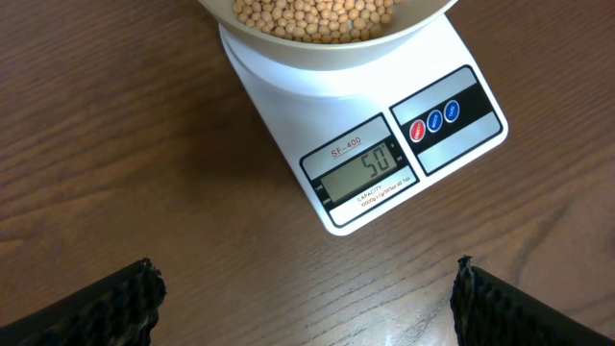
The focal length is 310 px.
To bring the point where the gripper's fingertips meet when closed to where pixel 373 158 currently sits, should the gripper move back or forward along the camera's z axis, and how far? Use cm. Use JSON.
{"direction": "forward", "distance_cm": 12.0}

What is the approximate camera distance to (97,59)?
241 millimetres

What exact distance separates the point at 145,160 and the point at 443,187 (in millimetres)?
223

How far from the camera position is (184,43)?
0.243 meters

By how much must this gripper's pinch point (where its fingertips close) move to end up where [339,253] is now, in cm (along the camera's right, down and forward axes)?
(2.2, 2.4, 13.1)

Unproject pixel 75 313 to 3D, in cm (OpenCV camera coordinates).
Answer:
(-4.9, 2.9, 6.4)

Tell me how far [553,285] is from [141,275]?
0.268m

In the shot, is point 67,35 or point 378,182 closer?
point 378,182

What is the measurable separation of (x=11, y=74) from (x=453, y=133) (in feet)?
1.102

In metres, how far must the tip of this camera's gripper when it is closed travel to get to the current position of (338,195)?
0.121

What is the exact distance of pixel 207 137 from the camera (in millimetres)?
235

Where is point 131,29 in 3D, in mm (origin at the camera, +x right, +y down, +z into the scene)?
(-142, -114, 244)

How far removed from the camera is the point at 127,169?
232mm

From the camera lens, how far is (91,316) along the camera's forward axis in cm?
6.9

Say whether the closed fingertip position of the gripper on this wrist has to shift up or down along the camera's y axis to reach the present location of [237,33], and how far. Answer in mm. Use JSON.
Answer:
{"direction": "up", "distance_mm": 100}

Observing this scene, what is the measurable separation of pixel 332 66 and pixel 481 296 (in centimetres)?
13.0

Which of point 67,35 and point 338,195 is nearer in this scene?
point 338,195

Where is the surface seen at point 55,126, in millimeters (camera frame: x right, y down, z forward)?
(-194, -36, 235)

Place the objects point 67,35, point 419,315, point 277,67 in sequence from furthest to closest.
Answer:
point 67,35
point 419,315
point 277,67

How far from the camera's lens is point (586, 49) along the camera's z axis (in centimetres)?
24.5

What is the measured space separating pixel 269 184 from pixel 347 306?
0.104 m

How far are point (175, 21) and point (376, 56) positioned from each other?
0.571 feet

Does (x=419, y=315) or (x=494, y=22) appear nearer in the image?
(x=419, y=315)

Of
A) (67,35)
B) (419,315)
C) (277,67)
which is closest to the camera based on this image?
(277,67)

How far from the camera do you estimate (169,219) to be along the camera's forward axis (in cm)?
22.8

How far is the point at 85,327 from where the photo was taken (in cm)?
6.7

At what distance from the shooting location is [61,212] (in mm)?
228
